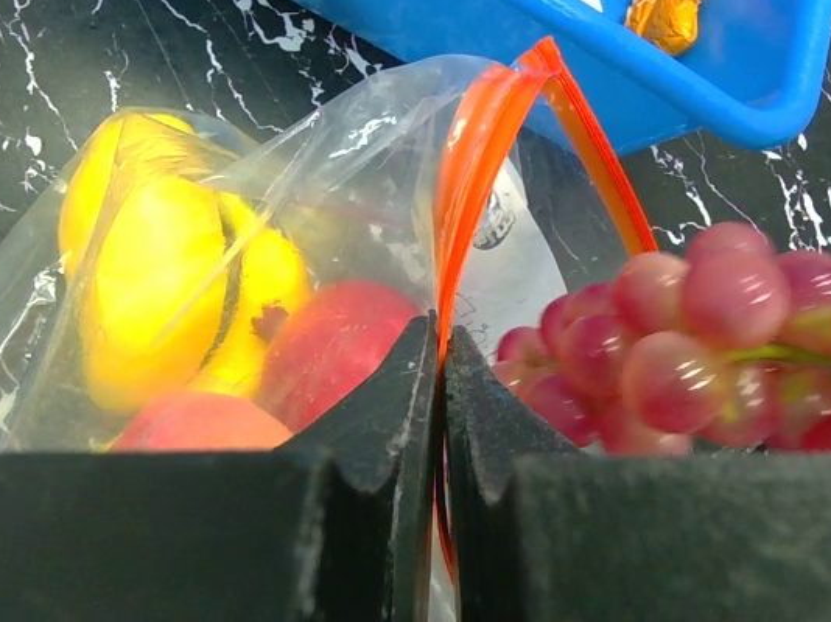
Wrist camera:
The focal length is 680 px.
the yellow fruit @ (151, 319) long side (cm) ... 9.2
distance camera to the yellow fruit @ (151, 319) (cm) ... 25.3
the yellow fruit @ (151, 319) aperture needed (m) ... 0.054
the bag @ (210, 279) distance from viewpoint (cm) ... 25.3
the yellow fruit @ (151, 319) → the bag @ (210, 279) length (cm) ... 2.7
